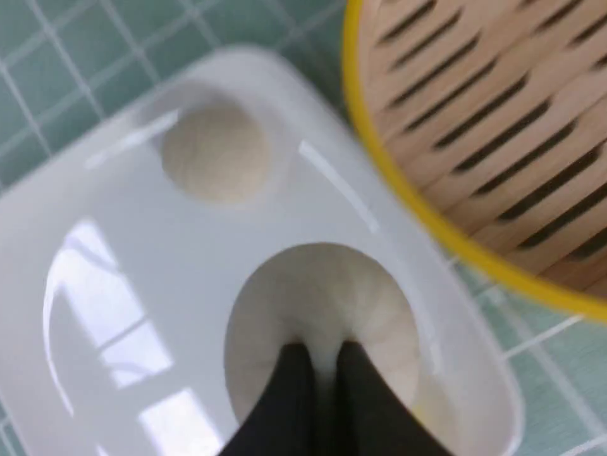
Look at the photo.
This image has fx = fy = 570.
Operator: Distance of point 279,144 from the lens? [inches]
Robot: 12 inches
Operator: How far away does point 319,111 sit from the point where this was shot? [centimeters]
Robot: 30 centimeters
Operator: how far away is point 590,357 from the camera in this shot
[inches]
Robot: 10 inches
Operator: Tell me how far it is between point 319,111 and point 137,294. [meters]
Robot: 0.14 meters
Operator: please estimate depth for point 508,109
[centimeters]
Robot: 26 centimeters
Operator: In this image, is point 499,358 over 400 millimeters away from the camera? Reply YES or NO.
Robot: NO
